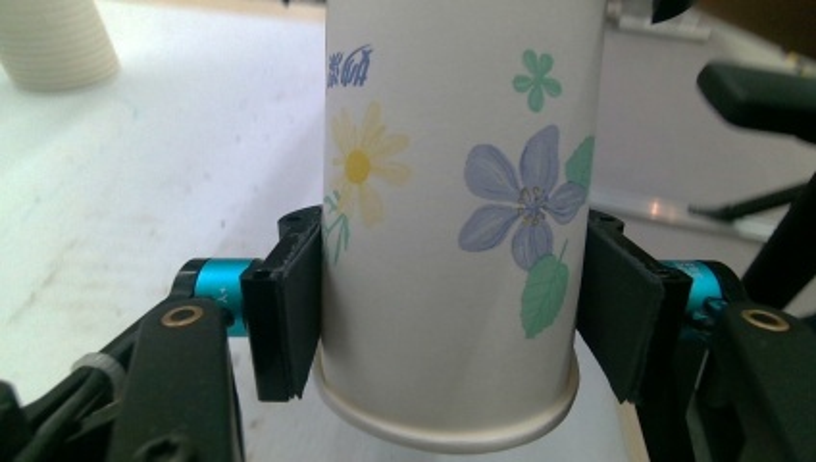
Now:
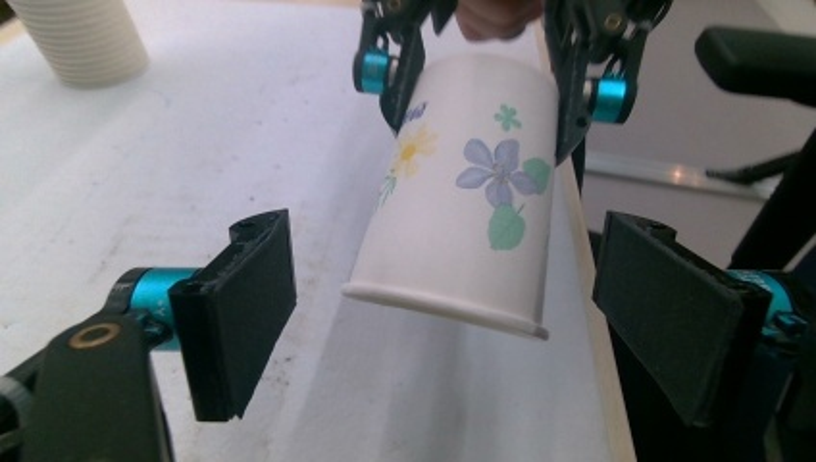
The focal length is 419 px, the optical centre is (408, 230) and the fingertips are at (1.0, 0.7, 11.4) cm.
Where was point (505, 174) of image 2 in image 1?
[541, 202]
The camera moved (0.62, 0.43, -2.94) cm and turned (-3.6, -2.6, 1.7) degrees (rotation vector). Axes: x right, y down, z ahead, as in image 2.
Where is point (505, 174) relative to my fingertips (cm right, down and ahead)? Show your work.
In image 1: (541, 202)
Lens distortion: small
Without the rotation = (541, 202) rotated by (3.6, 2.6, -1.7) degrees = (562, 170)
Disparity in x = 562 − 505 = 57 px
Pixels from centre = 562 − 408 = 154 px
Depth = (focal length × move right − pixels from centre × move ahead) ÷ disparity = (419 × 0.62 − 154 × (-2.94)) ÷ 57 = (259.78 − (-452.76)) ÷ 57 = 712.54 ÷ 57 = 12.5 cm
Right of the camera = (x − centre x) × depth ÷ focal length = (505 − 408) × 12.5 ÷ 419 = 2.9 cm
Down from the camera = (y − centre y) × depth ÷ focal length = (174 − 230) × 12.5 ÷ 419 = -1.7 cm
From the fingertips = (right, down, depth) − fingertips = (2.9, -1.7, 12.5) − (1.0, 0.7, 11.4) = (1.9, -2.4, 1.1) cm
Between the fingers? no
